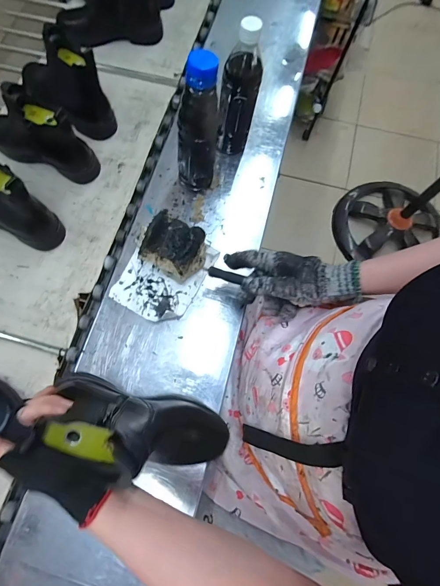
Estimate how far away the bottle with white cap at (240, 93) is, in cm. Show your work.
Endpoints: (252, 14), (229, 155)
Real size ≈ 23.7 cm
Size in pixels = √((252 − 229)² + (155 − 14)²) = 143 px
Focal length ≈ 320 px
Depth = focal length × real size / size in pixels = 320 × 23.7 / 143 = 53.0 cm
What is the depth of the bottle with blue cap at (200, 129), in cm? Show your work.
Endpoints: (199, 48), (196, 192)
Real size ≈ 22.3 cm
Size in pixels = √((199 − 196)² + (192 − 48)²) = 144 px
Depth = focal length × real size / size in pixels = 320 × 22.3 / 144 = 49.6 cm
